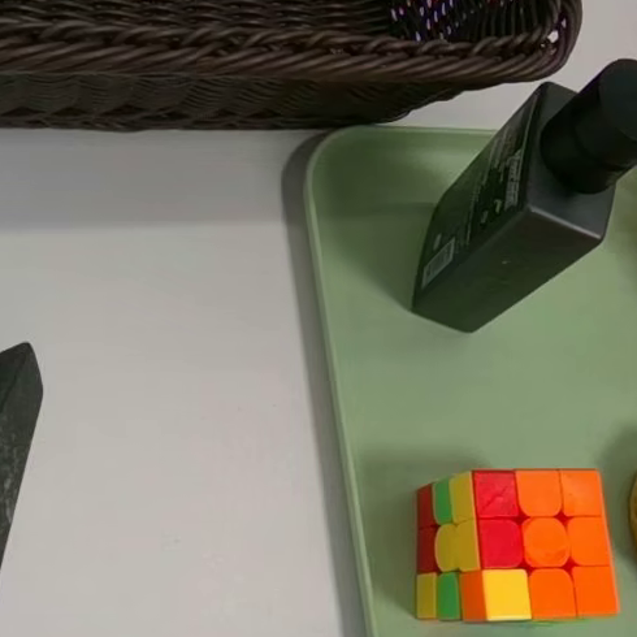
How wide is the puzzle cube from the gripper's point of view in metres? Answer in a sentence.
The breadth of the puzzle cube is about 0.073 m.

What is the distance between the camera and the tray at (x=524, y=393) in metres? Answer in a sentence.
In this image, the depth of the tray at (x=524, y=393) is roughly 0.388 m.

